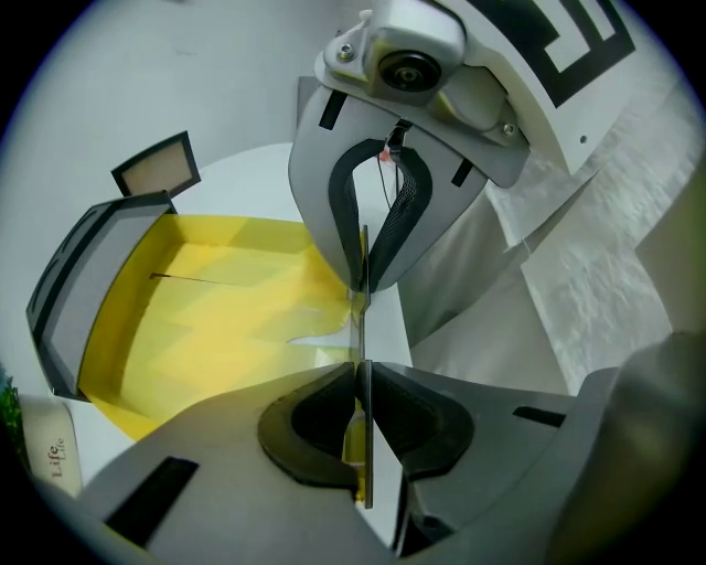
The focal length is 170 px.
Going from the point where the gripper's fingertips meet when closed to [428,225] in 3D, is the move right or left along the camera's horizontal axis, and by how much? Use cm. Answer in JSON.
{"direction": "right", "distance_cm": 4.0}

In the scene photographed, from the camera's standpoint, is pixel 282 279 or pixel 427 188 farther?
pixel 282 279

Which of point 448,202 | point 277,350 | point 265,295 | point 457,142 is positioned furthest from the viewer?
point 265,295

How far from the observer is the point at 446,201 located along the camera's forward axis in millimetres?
94

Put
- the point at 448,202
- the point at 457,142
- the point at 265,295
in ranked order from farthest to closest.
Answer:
the point at 265,295 → the point at 448,202 → the point at 457,142

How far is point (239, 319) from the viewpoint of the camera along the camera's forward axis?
12.8cm

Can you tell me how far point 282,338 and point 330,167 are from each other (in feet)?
0.427

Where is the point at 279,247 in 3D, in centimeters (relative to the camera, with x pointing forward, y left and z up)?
(17.0, 8.3, 3.8)

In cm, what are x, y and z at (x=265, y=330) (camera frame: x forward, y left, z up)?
(12.9, 7.7, -4.1)

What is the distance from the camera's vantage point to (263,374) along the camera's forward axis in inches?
4.35

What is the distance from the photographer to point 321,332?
13.9cm

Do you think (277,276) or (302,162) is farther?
(277,276)

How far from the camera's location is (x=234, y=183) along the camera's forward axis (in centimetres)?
24.8

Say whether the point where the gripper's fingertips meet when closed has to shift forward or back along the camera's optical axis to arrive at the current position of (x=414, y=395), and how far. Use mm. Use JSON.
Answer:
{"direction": "back", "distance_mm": 64}

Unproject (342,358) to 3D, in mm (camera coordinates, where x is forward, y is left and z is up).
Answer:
(132, 12, -63)

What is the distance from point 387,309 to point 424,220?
3.72 inches

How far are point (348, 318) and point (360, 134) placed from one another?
13.8 cm

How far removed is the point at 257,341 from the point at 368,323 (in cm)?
9.9

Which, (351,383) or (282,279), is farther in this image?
(282,279)

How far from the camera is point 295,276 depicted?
16.1 cm

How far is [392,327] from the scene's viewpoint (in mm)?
156

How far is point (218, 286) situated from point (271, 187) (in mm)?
210

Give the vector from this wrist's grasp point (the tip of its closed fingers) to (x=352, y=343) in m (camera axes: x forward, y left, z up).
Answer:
(0.028, 0.011, 0.001)

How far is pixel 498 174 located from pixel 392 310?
0.466ft

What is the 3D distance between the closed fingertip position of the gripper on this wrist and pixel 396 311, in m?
0.069

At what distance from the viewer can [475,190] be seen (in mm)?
86

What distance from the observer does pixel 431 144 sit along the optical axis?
2.86 inches
